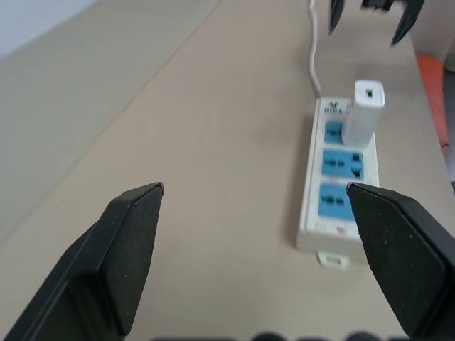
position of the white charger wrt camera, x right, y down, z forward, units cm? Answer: [11.2, -5.6, 22.1]
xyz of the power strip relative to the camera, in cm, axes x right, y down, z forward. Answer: [7.4, 4.1, 20.6]
